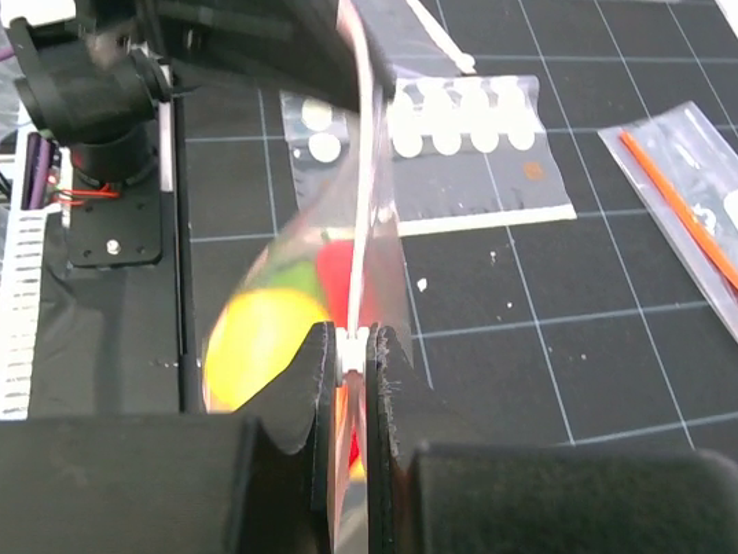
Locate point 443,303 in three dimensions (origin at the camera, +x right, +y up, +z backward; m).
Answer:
(0.064, -0.022, -0.464)

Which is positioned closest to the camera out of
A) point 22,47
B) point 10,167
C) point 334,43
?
point 334,43

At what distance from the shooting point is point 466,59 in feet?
1.914

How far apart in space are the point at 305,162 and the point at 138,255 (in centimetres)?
16.8

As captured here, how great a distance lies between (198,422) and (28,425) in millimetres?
11

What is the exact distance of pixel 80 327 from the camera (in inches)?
15.74

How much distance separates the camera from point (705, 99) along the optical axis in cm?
63.2

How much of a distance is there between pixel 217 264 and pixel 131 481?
426mm

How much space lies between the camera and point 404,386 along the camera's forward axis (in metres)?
0.096

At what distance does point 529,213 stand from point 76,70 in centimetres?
39.2

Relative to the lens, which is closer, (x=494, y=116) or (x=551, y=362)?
(x=551, y=362)

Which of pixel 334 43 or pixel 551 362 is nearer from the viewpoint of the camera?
pixel 334 43

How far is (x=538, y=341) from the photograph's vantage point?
0.465 meters

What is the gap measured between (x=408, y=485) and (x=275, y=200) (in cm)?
44.7

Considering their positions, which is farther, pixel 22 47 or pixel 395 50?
pixel 395 50

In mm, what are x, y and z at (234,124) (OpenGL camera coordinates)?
(-126, 143, -500)

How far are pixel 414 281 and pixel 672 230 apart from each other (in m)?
0.280

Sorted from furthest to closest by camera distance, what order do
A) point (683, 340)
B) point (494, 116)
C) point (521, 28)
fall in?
1. point (521, 28)
2. point (494, 116)
3. point (683, 340)

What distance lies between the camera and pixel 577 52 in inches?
24.60

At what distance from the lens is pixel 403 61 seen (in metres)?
0.565

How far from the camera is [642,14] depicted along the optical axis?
0.676 metres

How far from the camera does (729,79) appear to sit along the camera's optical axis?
0.654m

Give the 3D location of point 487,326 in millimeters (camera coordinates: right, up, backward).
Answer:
(101, -42, -463)
